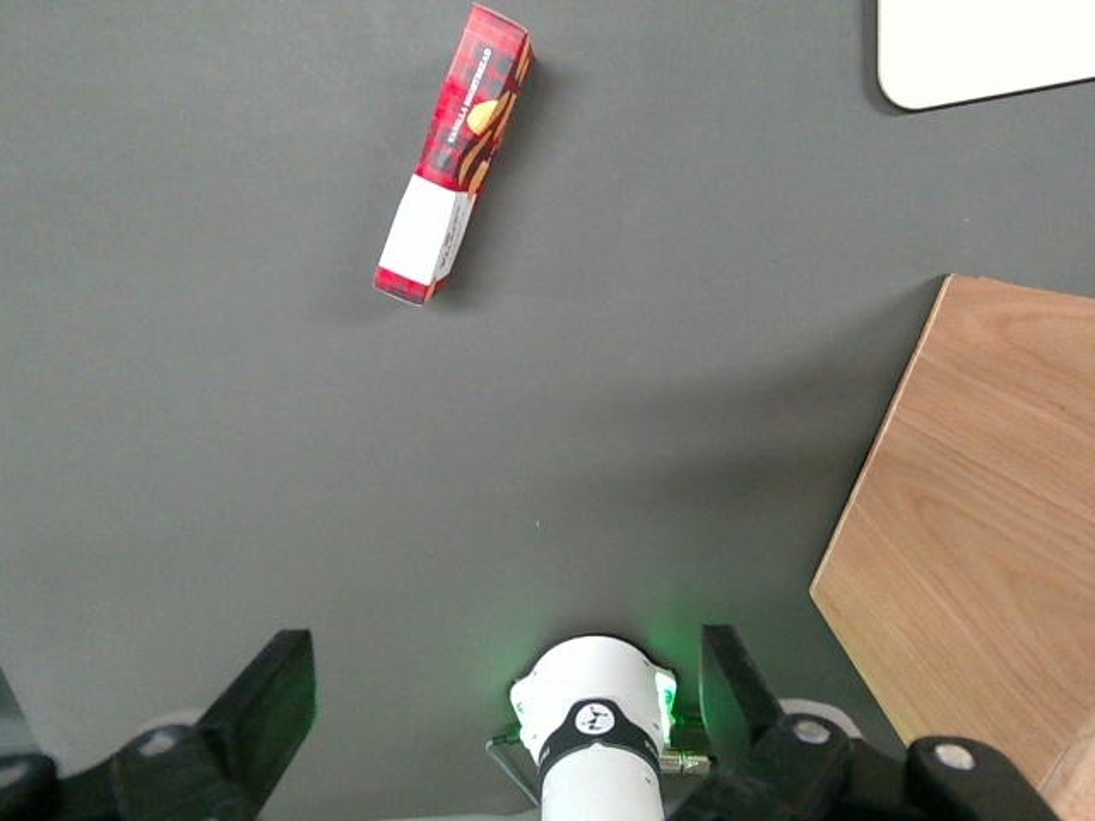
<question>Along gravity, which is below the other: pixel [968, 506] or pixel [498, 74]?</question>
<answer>pixel [498, 74]</answer>
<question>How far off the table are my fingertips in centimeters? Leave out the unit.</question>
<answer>47</answer>
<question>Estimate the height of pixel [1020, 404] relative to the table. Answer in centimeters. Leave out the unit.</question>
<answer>16</answer>
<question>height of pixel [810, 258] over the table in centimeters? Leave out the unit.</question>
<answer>0</answer>
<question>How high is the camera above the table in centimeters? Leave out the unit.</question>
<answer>61</answer>
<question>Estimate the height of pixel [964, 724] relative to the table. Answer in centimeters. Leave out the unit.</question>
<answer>25</answer>
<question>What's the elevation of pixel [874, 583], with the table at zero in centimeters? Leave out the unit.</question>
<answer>10</answer>
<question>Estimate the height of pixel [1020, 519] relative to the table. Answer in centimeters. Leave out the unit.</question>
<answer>21</answer>
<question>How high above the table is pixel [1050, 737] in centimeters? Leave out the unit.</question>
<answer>31</answer>
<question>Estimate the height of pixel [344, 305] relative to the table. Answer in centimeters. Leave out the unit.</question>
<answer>0</answer>
